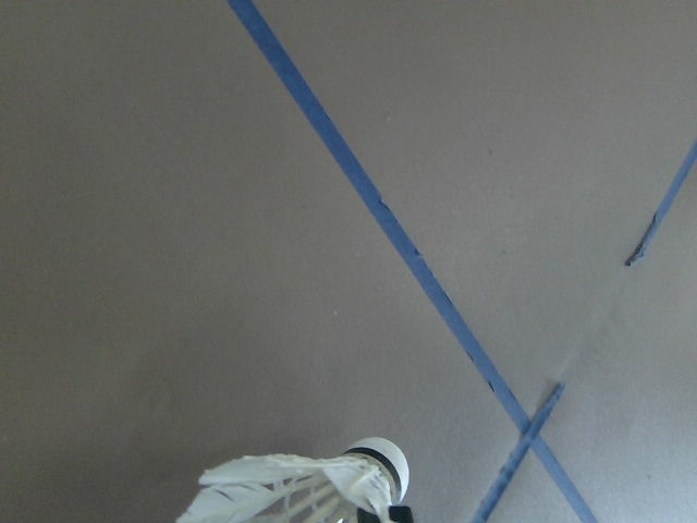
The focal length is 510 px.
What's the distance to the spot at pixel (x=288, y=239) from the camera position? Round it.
23 cm
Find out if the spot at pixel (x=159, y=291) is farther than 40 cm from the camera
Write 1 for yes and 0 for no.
0
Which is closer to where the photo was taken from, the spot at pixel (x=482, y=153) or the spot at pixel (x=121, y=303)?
The spot at pixel (x=121, y=303)
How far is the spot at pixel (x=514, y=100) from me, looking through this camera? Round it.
31 cm
